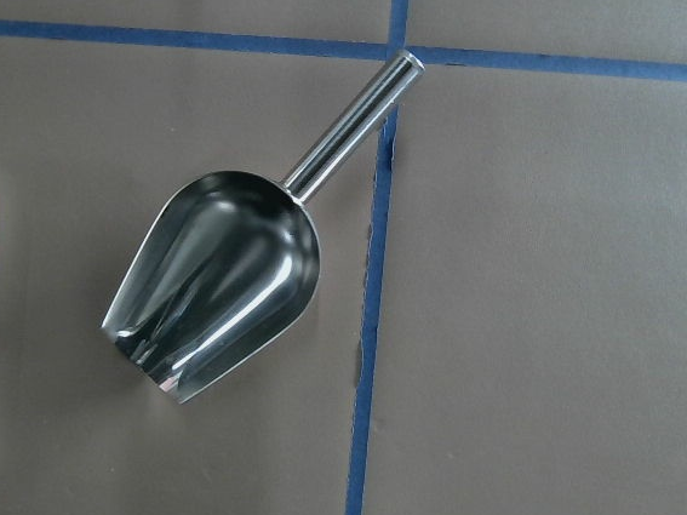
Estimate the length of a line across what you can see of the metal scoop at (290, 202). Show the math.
True span ~ 24.1 cm
Opposite edges: (131, 361), (421, 72)
Span in the image = sqrt((421 - 131)**2 + (361 - 72)**2) = 409 px
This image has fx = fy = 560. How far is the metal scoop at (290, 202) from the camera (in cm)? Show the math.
Depth = focal length * true span / span in the image = 560 * 24.1 / 409 = 33.0 cm
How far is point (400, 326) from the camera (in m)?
0.359
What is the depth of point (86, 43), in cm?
36.4
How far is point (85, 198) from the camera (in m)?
0.366
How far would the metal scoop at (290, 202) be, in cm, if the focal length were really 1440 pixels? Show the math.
Depth = focal length * true span / span in the image = 1440 * 24.1 / 409 = 84.9 cm
